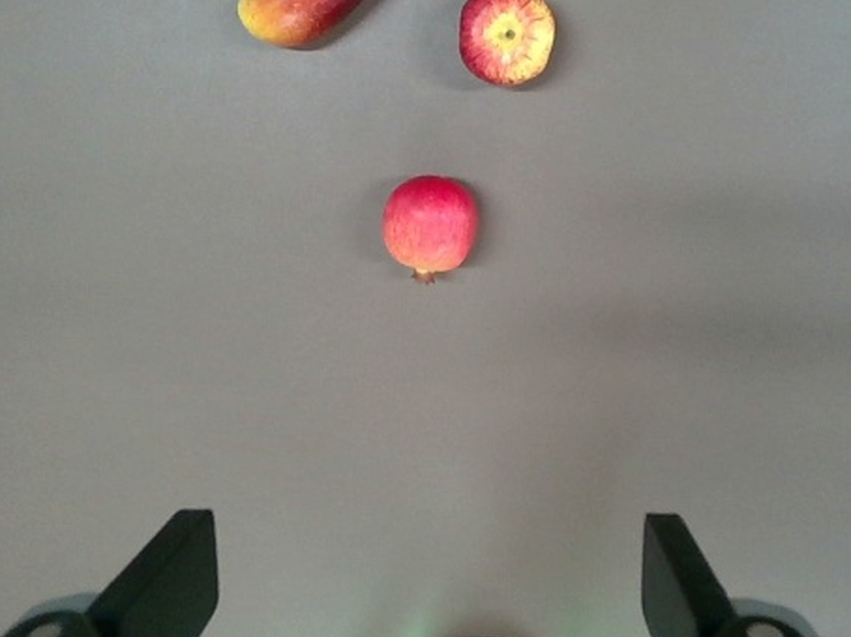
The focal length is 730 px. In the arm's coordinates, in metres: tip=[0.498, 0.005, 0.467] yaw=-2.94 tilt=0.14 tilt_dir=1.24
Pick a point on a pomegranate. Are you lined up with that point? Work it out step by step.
Pomegranate: at (428, 222)
Spot straight below the gripper: (501, 234)
Offset right in the picture ≈ -0.054 m
Offset up in the picture ≈ 0.021 m
Picture right, in the arm's axes = (cos(yaw), sin(yaw)) = (cos(-2.94), sin(-2.94)) = (-0.980, -0.200)
Picture up, in the arm's axes = (-sin(yaw), cos(yaw)) = (0.200, -0.980)
Move = offset right × picture right + offset up × picture up = -0.054 × (-0.980, -0.200) + 0.021 × (0.200, -0.980) = (0.057, -0.010) m
New position = tip + move = (0.498, 0.005) + (0.057, -0.010) = (0.555, -0.005) m
Distance to move = √(0.057² + (-0.010)²) = 0.058 m
Lined up (within 0.02 m)? 0.058 ≥ 0.02, so no
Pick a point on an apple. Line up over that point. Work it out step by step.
Apple: at (508, 25)
Spot straight below the gripper: (501, 234)
Offset right in the picture ≈ 0.010 m
Offset up in the picture ≈ 0.163 m
Picture right, in the arm's axes = (cos(yaw), sin(yaw)) = (cos(-2.94), sin(-2.94)) = (-0.980, -0.200)
Picture up, in the arm's axes = (-sin(yaw), cos(yaw)) = (0.200, -0.980)
Move = offset right × picture right + offset up × picture up = 0.010 × (-0.980, -0.200) + 0.163 × (0.200, -0.980) = (0.023, -0.162) m
New position = tip + move = (0.498, 0.005) + (0.023, -0.162) = (0.521, -0.157) m
Distance to move = √(0.023² + (-0.162)²) = 0.164 m
Lined up before the move (within 0.02 m)? 0.164 ≥ 0.02, so no
